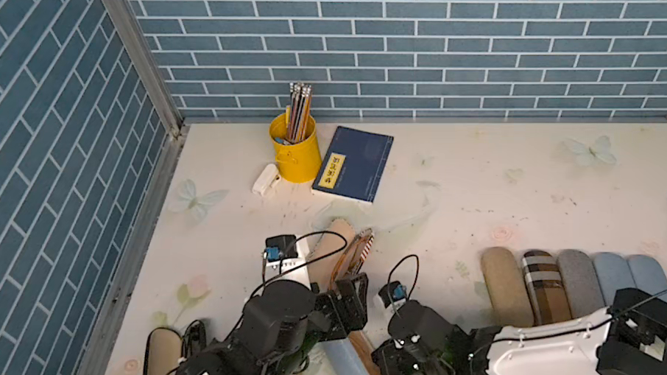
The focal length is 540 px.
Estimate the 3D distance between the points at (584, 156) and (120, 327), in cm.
95.5
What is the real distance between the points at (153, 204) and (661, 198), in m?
1.046
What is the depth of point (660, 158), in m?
1.173
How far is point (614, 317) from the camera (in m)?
0.530
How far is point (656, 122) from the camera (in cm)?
127.2
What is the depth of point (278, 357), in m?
0.574
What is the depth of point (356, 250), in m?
1.009
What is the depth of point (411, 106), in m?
1.243
